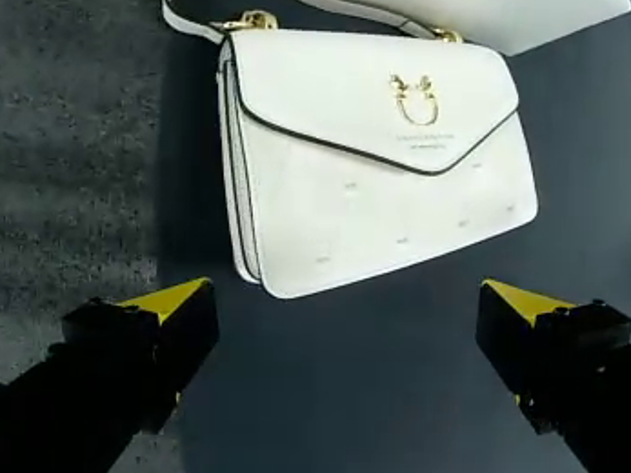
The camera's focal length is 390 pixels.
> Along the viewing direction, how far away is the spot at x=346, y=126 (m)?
roughly 0.180 m
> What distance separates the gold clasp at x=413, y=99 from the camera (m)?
roughly 0.195 m
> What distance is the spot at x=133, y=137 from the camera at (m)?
roughly 0.201 m
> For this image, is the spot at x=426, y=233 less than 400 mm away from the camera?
yes
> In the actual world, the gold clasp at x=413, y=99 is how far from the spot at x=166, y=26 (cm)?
roughly 15.8 cm
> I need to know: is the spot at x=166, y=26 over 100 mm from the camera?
yes
